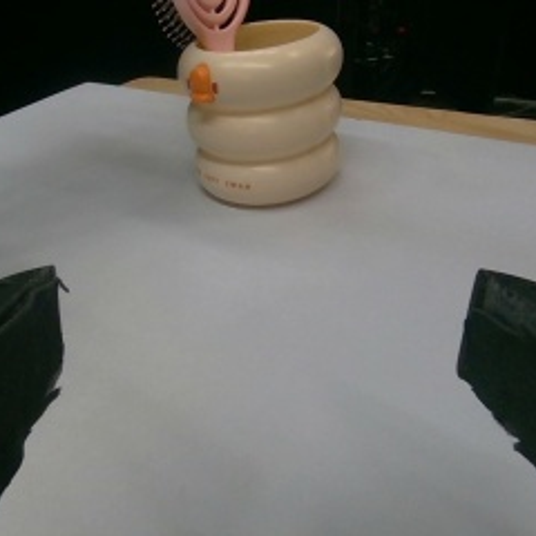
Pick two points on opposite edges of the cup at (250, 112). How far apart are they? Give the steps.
True size ≈ 9.4 cm
Edges: (188, 112), (338, 112)
Size in pixels = 338 - 188 = 150 px
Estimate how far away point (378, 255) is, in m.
0.267
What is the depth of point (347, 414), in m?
0.190
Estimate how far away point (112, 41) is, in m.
0.801
